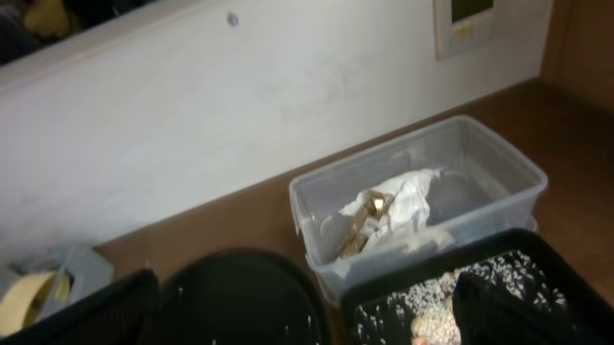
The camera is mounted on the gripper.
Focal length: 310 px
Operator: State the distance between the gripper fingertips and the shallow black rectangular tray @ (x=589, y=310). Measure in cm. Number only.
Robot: 41.6
